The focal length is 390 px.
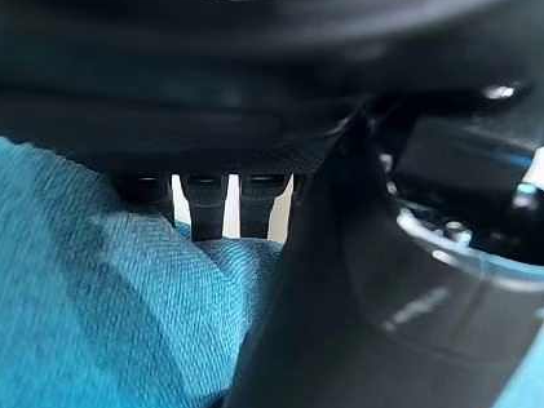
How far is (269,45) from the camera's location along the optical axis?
0.170ft

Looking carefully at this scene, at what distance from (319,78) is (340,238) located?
0.086 feet

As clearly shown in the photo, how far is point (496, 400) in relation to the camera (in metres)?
0.070

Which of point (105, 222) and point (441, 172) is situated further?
point (105, 222)

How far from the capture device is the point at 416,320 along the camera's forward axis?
0.063 metres

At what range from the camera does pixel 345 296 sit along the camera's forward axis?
0.067 meters

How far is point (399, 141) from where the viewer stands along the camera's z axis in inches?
2.53

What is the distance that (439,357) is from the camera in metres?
0.064

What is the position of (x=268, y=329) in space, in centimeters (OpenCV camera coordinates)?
(-0.1, 2.6, 8.1)

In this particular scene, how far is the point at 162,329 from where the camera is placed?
0.336ft

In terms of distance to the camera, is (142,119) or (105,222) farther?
(105,222)

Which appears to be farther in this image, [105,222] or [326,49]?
[105,222]

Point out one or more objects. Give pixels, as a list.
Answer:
- teal cloth (1, 342)

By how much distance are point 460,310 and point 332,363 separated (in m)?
0.024

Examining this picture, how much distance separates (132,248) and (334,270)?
0.066 meters

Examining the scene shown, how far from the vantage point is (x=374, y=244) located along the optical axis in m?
0.063

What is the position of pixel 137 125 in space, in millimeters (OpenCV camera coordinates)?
(-23, -13, 65)
